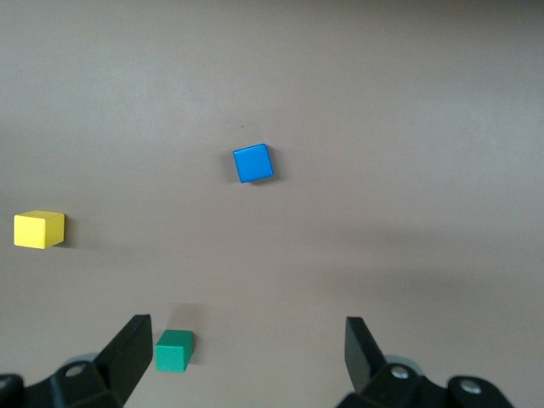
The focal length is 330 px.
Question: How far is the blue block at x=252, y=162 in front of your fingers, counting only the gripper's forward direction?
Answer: ~33.7 cm

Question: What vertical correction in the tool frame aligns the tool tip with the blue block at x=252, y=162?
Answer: up: 8.4 cm

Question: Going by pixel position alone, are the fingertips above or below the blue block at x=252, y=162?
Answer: below

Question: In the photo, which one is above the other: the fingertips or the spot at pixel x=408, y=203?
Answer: the spot at pixel x=408, y=203

